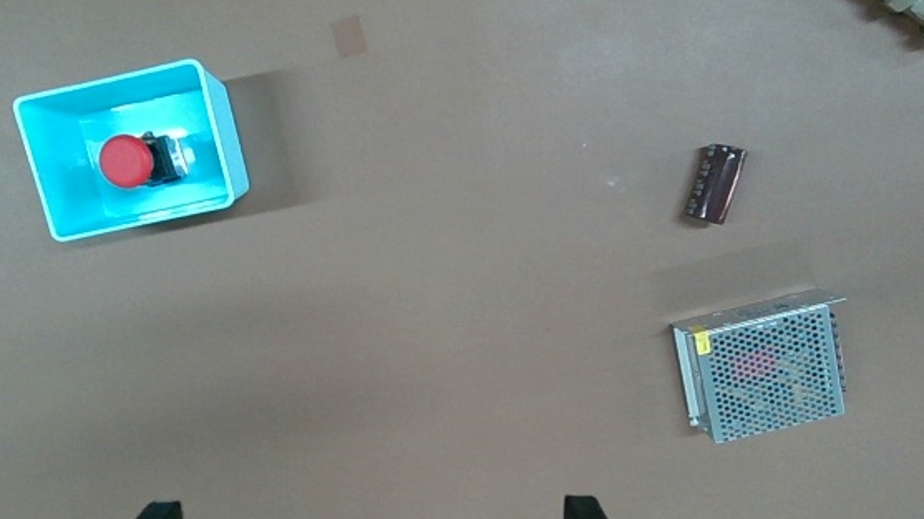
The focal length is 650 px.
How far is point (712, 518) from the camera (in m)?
0.582
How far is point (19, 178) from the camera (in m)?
0.545
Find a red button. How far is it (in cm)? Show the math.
Position in the image: (126, 164)
Endpoints: (102, 149), (149, 173)
Size in the image = √((149 − 102)² + (173 − 149)²) = 53 px
Real size ≈ 3.8 cm
Distance = focal length × real size ÷ size in the image = 650 × 3.8 ÷ 53 = 46.6 cm
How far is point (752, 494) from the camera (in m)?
0.577
